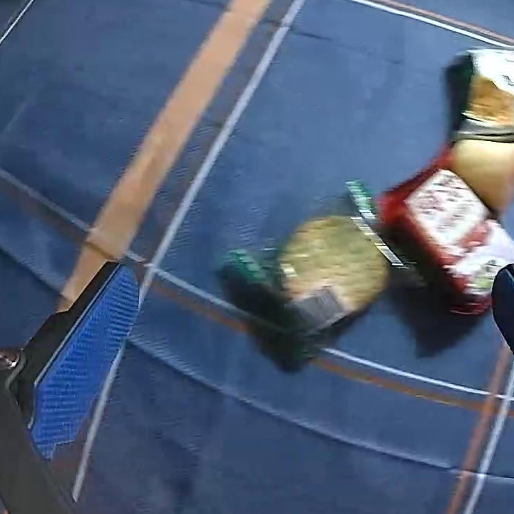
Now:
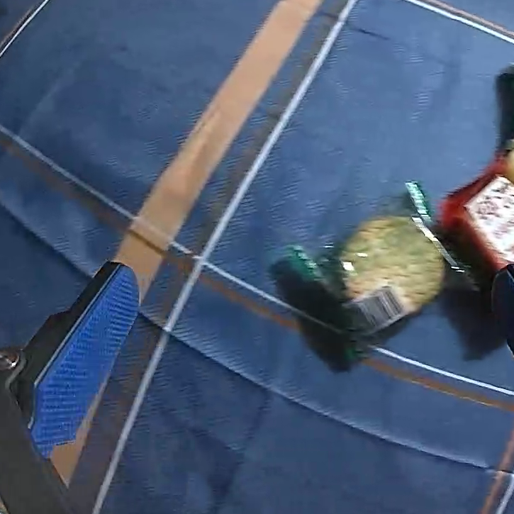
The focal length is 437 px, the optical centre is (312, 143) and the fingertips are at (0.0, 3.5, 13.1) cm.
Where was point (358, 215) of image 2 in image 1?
[301, 216]
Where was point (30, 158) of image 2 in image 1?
out of view
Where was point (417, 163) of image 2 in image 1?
[361, 161]
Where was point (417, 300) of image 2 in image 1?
[359, 299]
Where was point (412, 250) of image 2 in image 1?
[352, 249]
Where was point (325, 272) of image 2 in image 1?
[268, 274]
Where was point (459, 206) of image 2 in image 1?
[399, 202]
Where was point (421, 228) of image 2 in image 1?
[360, 227]
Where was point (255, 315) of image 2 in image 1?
[203, 319]
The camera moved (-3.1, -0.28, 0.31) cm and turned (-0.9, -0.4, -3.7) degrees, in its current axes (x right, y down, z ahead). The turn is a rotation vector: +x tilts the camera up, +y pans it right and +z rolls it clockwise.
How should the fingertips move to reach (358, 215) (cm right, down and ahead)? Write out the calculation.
In image 1: (301, 216)
Lens distortion: small
With the camera's turn undone = (301, 216) rotated by (0.9, 0.4, 3.7) degrees = (300, 208)
Shift in x = 300 - 358 = -58 px
Pixels from centre = 300 - 312 = -12 px
Depth = (focal length * move right - pixels from centre * move ahead) / shift = (437 * (-3.1) - (-12) * 0.31) / (-58) = (-1354.7 - (-3.72)) / (-58) = -1350.98 / (-58) = 23.3 cm
Right of the camera = (x - centre x) * depth / focal length = (358 - 312) * 23.3 / 437 = 2.5 cm
Down from the camera = (y - centre y) * depth / focal length = (215 - 143) * 23.3 / 437 = 3.8 cm
Offset = (right, down, depth) - fingertips = (2.5, 3.8, 23.3) - (0.0, 3.5, 13.1) = (2.5, 0.3, 10.2) cm
Would closing now pinch that exact spot? no
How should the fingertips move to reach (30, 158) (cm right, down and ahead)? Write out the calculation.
In image 1: out of view, so can't triangulate
Estimated depth ~ 23.9 cm
Right of the camera ~ -18.1 cm
Down from the camera ~ 1.0 cm
Offset = (right, down, depth) - fingertips = (-18.1, 1.0, 23.9) - (0.0, 3.5, 13.1) = (-18.1, -2.5, 10.8) cm
Would closing now pinch that exact spot? no
